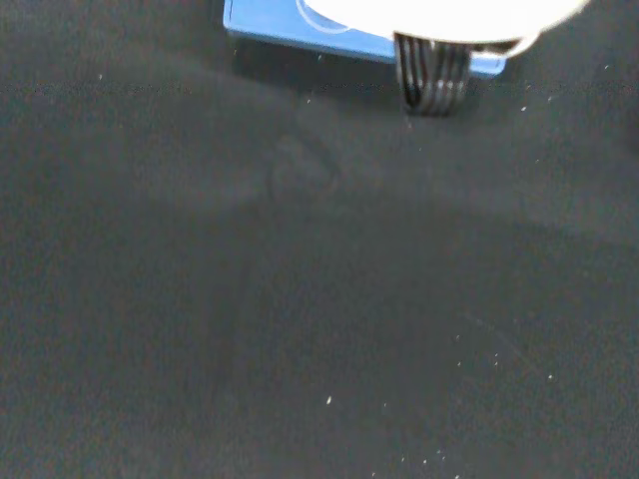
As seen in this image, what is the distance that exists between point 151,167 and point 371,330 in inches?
5.98

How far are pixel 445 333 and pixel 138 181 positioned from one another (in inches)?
7.40

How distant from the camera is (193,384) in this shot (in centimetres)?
31.3

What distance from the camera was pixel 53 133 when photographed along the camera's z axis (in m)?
0.343

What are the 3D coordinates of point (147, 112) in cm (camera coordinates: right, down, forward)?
(-10.0, -7.3, 35.0)

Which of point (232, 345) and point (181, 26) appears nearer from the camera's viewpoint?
point (232, 345)

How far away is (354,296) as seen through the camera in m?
0.330

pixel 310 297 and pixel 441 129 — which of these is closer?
pixel 310 297

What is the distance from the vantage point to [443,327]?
1.079 feet

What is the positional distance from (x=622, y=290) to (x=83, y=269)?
293 millimetres

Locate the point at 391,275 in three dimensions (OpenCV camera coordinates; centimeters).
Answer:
(3.8, 2.0, 33.4)

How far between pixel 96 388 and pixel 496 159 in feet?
0.826

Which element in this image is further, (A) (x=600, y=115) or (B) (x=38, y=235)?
(A) (x=600, y=115)

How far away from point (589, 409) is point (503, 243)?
0.319 ft

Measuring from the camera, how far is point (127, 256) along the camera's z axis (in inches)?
12.89

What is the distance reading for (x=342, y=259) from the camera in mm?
335

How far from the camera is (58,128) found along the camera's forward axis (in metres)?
0.344

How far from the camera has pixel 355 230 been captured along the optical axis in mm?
340

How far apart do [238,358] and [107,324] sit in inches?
2.75

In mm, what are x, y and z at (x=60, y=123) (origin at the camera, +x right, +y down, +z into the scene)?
(-146, -66, 344)

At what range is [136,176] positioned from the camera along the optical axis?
339mm
